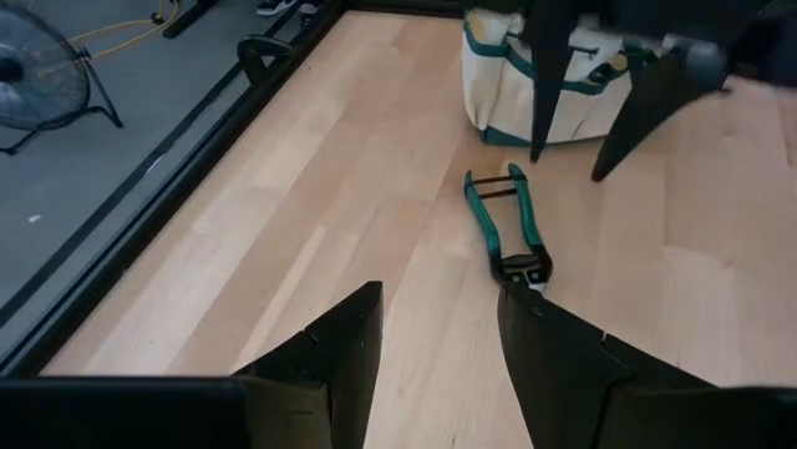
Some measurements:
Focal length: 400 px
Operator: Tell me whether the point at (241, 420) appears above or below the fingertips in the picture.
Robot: below
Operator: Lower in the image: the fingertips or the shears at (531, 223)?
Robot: the fingertips
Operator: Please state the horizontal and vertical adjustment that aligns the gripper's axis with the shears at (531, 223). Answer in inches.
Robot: 3.7 inches right; 2.1 inches down
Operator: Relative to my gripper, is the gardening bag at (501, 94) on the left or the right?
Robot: right
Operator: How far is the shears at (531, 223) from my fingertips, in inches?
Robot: 9.5 inches
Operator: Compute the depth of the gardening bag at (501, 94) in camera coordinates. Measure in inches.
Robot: 13.6 inches
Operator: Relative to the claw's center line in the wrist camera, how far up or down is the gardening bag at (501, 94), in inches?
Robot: 1.8 inches up
